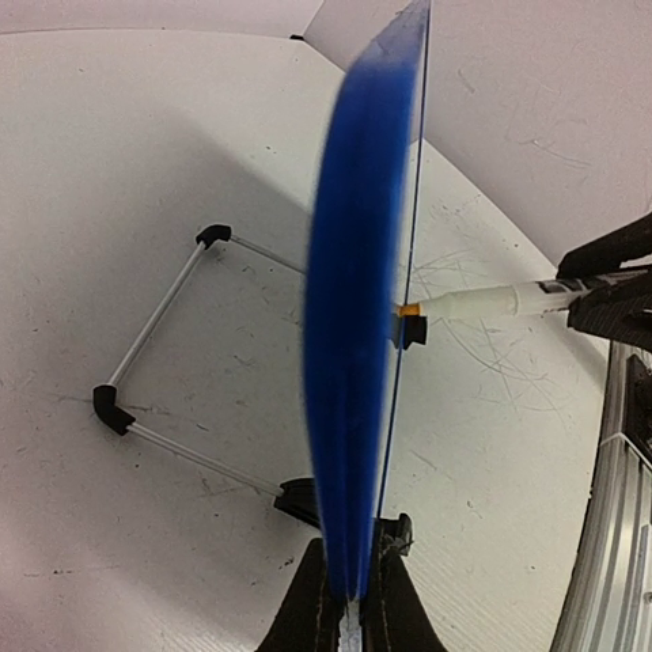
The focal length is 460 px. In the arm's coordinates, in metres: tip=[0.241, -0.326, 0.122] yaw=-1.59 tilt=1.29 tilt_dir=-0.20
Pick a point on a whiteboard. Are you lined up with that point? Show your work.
Whiteboard: at (353, 340)
Spot straight below the gripper: (208, 609)
Gap right in the picture ≈ -0.032 m, after correcting for the viewing angle (in raw pixels, the point is right of the landing spot)
Gap up in the picture ≈ 0.006 m
Picture right, in the arm's axes = (cos(yaw), sin(yaw)) = (cos(-1.59), sin(-1.59)) = (-0.019, -1.000)
Picture up, in the arm's axes = (-sin(yaw), cos(yaw)) = (1.000, -0.019)
Move = gap right · picture right + gap up · picture up = -0.032 · (-0.019, -1.000) + 0.006 · (1.000, -0.019) = (0.007, 0.032) m
New position = tip + move = (0.241, -0.326) + (0.007, 0.032) = (0.248, -0.294) m
Length of the move = √(0.007² + 0.032²) = 0.033 m
Lined up (within 0.02 m)? 0.033 ≥ 0.02, so no
